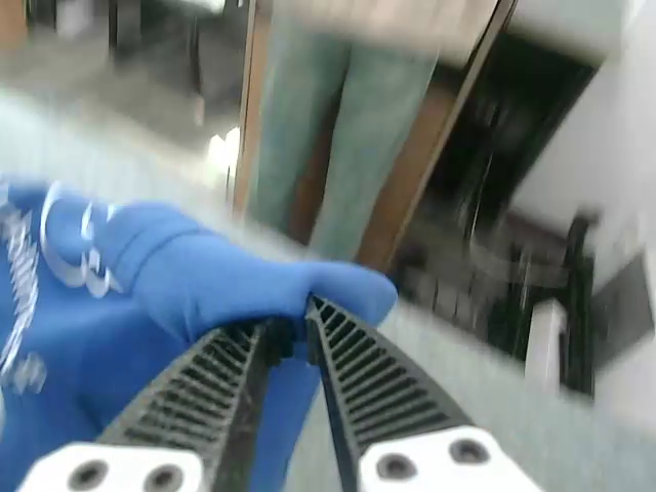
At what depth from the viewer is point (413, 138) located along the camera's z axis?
1.10 metres

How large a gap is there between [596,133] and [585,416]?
1.28m

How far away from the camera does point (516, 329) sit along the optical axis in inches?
53.94

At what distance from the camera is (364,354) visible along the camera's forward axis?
4.07 inches

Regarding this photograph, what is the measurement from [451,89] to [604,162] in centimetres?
77.2

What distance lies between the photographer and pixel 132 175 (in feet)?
1.65

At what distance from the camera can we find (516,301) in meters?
1.46

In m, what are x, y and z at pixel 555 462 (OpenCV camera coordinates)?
(0.202, 0.194, 0.406)

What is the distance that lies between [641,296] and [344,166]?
2.651 feet

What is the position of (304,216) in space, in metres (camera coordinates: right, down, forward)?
(-0.049, -0.065, 1.256)

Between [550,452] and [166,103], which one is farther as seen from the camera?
[166,103]

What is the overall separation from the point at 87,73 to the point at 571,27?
1.72 metres

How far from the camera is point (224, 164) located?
1.67 m

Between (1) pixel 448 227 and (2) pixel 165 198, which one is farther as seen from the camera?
(1) pixel 448 227

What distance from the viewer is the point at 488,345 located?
4.526ft

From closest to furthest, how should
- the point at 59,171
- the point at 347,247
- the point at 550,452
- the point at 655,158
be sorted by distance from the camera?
the point at 550,452, the point at 59,171, the point at 347,247, the point at 655,158

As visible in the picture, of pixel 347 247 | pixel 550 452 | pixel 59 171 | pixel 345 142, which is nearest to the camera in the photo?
pixel 550 452

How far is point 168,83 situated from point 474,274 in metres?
1.41

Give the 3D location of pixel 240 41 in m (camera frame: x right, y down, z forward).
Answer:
(-0.399, -0.964, 2.260)

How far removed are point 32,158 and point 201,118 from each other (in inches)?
54.50

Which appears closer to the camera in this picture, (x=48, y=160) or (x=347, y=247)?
(x=48, y=160)

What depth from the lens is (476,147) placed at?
164.4 cm

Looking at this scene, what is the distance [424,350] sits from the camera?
45.6cm
